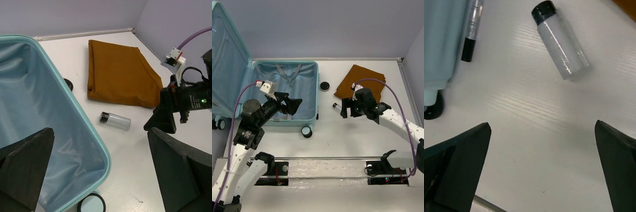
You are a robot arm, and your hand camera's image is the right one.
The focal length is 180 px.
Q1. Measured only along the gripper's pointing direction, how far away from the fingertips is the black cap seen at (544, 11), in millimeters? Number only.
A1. 131

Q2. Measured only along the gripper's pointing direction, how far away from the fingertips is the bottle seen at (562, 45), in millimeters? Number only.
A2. 106

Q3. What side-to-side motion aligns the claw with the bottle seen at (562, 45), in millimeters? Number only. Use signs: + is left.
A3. -22

